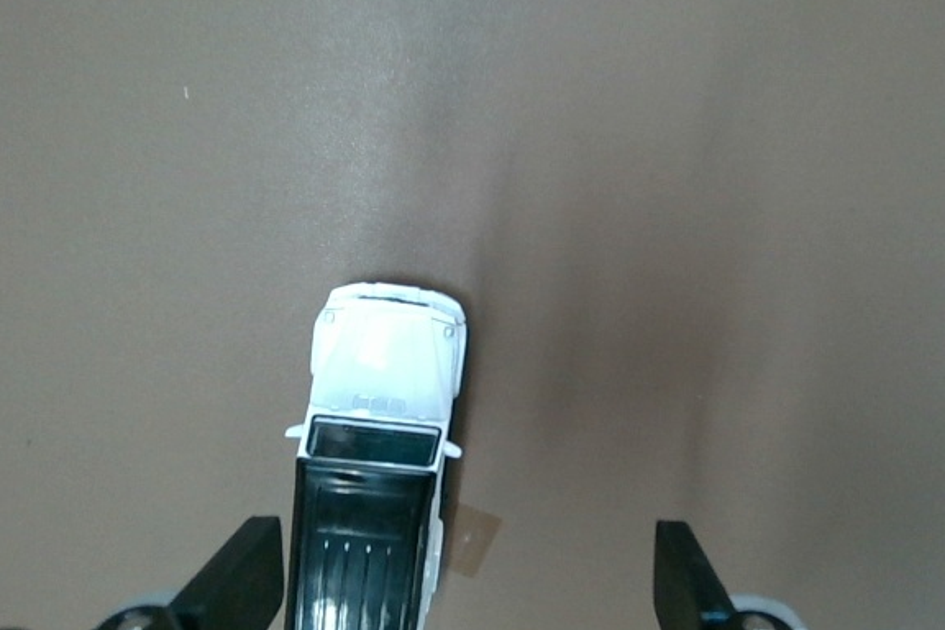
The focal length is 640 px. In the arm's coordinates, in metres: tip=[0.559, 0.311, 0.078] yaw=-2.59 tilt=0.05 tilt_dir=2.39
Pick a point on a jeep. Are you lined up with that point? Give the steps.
Jeep: pixel (378, 470)
Spot straight below the gripper: (482, 422)
Gap right in the picture ≈ -0.032 m
Gap up in the picture ≈ 0.003 m
Picture right, in the arm's axes = (cos(yaw), sin(yaw)) = (cos(-2.59), sin(-2.59)) = (-0.852, -0.524)
Picture up, in the arm's axes = (-sin(yaw), cos(yaw)) = (0.524, -0.852)
Move = gap right * picture right + gap up * picture up = -0.032 * (-0.852, -0.524) + 0.003 * (0.524, -0.852) = (0.029, 0.014) m
New position = tip + move = (0.559, 0.311) + (0.029, 0.014) = (0.588, 0.325) m
Length of the move = sqrt(0.029^2 + 0.014^2) = 0.032 m
Lined up (within 0.02 m)? 0.032 >= 0.02, so no
